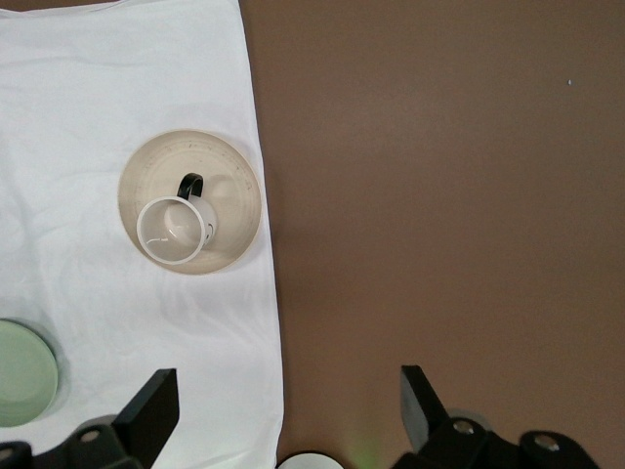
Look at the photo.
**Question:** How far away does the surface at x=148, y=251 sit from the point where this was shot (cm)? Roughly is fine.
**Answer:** 55

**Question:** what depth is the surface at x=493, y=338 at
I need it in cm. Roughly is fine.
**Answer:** 63

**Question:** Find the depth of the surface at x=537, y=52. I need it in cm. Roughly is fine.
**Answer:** 56

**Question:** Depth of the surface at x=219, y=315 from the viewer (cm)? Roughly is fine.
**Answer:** 63

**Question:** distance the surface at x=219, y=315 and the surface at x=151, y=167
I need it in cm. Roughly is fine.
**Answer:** 26

